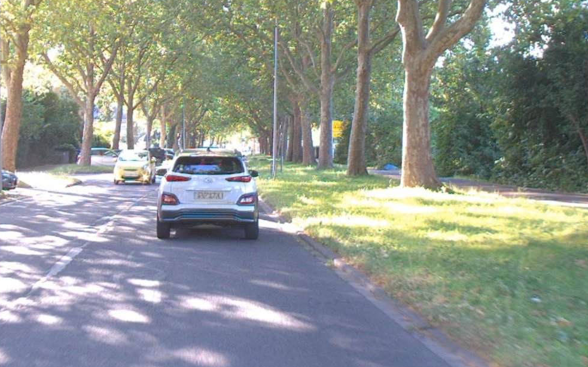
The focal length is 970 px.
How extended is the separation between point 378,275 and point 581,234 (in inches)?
139

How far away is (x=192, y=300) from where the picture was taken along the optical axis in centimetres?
988

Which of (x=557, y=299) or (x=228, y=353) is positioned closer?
(x=228, y=353)

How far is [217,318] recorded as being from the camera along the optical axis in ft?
29.1

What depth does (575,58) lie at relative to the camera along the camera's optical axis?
32775 millimetres

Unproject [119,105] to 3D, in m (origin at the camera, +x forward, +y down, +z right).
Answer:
(77.58, -6.06, -14.20)

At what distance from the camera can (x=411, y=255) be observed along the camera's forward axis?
12.4m

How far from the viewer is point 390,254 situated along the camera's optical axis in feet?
42.0

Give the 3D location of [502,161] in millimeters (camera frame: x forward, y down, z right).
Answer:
(37825, -824, 7968)

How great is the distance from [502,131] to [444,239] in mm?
26271

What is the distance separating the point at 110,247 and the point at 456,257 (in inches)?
225

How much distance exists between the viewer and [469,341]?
306 inches

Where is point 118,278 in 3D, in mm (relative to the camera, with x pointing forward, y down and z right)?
(11554, 1088, -2113)

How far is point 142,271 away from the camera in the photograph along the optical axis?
40.0 feet

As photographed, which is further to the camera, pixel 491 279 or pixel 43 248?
pixel 43 248

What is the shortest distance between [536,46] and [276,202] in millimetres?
15887

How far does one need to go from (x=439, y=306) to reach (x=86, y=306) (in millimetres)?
3379

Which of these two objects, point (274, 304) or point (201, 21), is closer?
point (274, 304)

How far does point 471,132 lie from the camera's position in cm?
4650

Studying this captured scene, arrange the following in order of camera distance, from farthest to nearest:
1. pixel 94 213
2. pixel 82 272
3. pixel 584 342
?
pixel 94 213, pixel 82 272, pixel 584 342

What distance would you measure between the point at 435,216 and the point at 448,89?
3046 cm

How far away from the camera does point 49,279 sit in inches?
446

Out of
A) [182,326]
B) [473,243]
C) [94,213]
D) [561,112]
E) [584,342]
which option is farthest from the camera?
[561,112]
